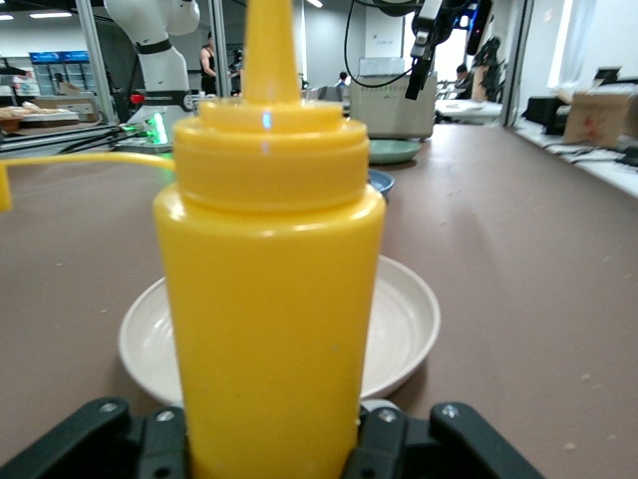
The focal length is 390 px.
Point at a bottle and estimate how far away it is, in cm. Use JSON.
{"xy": [269, 220], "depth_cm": 6.3}
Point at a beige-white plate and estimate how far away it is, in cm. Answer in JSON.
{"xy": [406, 314], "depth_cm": 26.1}
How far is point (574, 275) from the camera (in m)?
0.34
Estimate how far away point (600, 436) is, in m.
0.19
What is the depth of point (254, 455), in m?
0.08
